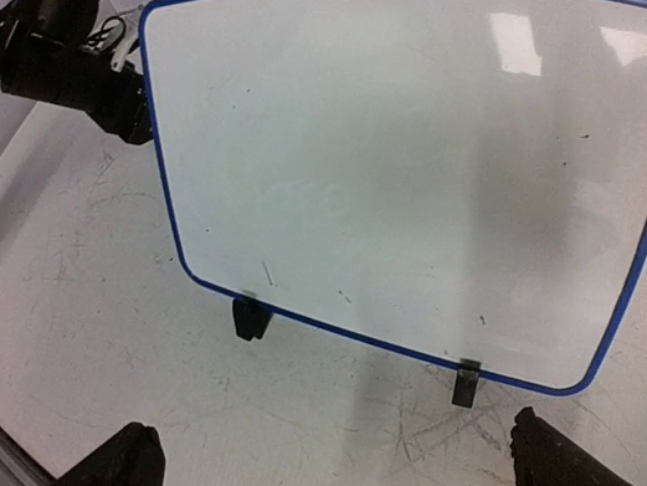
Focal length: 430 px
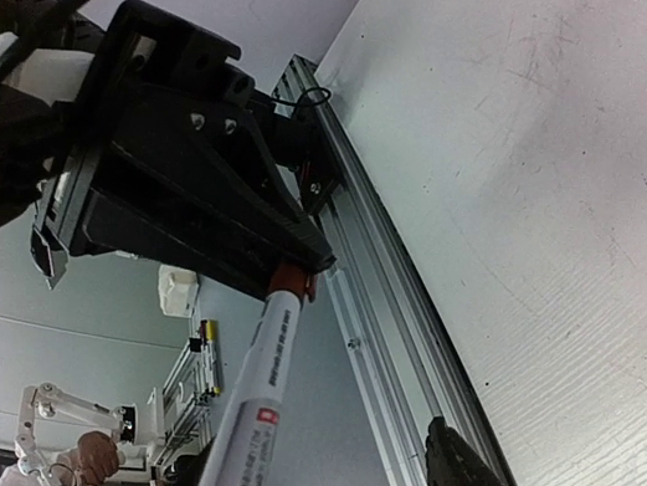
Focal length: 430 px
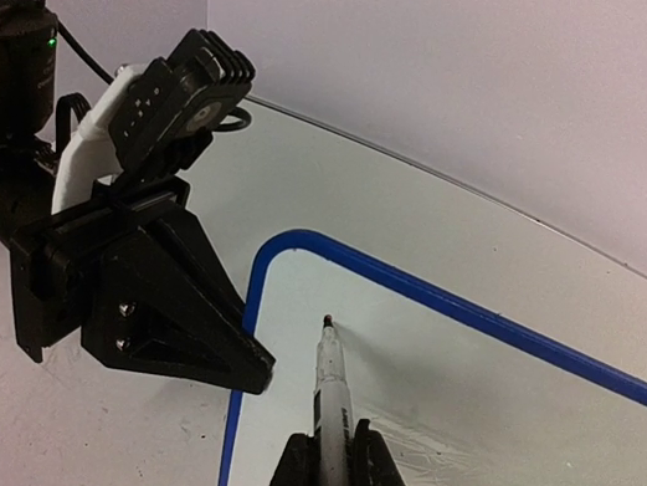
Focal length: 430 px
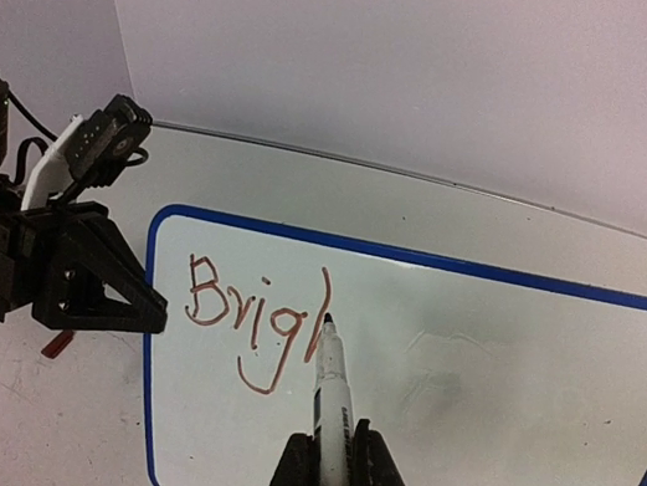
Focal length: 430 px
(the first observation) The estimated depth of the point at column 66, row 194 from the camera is 0.480 m.
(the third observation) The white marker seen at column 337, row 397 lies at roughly 0.105 m from the camera.
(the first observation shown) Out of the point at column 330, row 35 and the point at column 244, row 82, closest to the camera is the point at column 330, row 35.
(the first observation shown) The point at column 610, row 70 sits 0.132 m from the camera.
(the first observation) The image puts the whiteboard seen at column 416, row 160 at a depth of 0.194 m.
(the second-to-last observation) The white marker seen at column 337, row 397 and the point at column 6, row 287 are 0.429 m apart.
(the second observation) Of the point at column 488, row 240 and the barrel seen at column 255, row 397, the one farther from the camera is the point at column 488, row 240.
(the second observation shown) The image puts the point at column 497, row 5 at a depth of 0.333 m.
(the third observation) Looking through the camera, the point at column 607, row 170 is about 0.480 m away.
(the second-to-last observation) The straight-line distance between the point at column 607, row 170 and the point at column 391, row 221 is 0.307 m.
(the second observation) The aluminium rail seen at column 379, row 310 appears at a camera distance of 0.383 m.
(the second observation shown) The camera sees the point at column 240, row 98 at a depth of 0.174 m.
